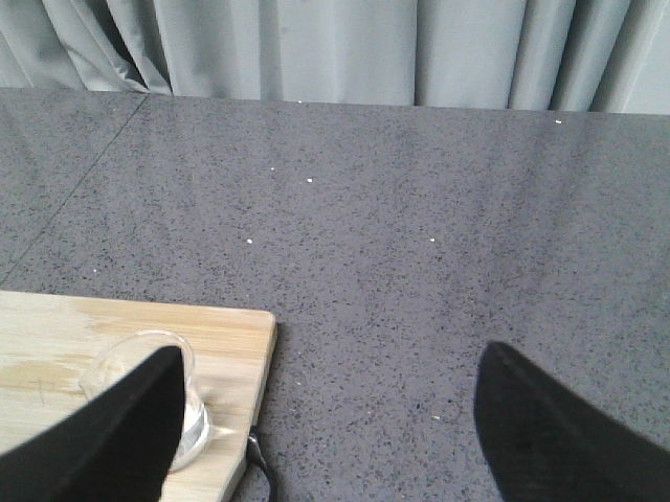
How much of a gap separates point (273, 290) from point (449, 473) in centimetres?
17.6

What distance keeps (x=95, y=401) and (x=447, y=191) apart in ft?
1.415

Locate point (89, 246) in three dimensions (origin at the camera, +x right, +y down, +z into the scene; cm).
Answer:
(-20.5, 0.5, 42.4)

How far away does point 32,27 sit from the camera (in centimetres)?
59.2

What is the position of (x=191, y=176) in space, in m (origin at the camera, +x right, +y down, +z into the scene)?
(-0.144, -0.062, 0.502)

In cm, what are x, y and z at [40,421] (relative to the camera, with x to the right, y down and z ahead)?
(-16.6, 10.2, 28.8)

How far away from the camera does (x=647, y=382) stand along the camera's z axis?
0.332 m

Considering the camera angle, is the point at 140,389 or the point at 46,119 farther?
the point at 46,119

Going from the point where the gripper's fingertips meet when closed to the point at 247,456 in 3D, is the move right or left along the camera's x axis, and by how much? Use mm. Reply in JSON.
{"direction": "left", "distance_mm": 50}

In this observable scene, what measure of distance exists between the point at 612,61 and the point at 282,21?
384mm

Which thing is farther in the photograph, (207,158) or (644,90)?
(644,90)

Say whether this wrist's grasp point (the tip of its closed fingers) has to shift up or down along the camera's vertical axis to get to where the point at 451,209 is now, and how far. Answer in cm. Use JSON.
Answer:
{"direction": "up", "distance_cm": 5.9}

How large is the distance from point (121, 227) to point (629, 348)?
0.404 metres

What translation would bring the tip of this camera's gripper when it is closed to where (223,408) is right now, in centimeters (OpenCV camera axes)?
(-6.6, 6.4, 17.7)

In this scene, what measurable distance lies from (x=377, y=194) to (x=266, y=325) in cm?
19.5

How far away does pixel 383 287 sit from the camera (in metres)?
0.393

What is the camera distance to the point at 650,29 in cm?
55.4

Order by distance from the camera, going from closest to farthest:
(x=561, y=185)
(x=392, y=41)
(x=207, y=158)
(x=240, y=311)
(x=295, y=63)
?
(x=240, y=311) → (x=561, y=185) → (x=207, y=158) → (x=392, y=41) → (x=295, y=63)

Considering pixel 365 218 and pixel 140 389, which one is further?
pixel 365 218

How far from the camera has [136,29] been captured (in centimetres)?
57.6

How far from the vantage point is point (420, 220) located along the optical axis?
455 millimetres

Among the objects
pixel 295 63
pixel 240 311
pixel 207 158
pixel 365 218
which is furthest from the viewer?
pixel 295 63

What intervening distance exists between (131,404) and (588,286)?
0.383m

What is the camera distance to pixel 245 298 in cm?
38.1

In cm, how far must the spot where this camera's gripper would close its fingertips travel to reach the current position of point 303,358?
23.2

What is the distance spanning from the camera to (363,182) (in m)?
0.497

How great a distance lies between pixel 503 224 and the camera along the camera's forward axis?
0.451 m
